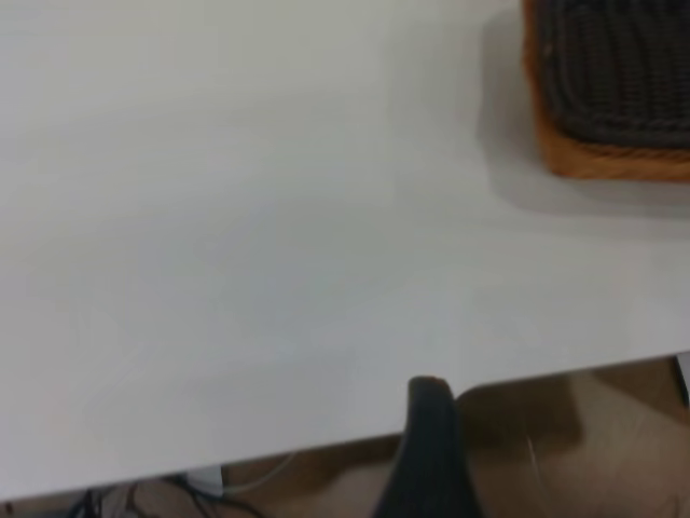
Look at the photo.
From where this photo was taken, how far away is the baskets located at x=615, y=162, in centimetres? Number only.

50.4

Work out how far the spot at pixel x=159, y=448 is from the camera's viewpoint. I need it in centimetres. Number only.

48.4

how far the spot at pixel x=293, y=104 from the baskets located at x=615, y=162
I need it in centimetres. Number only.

27.0

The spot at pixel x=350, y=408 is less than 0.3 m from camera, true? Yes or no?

no

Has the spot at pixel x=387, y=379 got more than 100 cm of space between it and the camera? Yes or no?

no

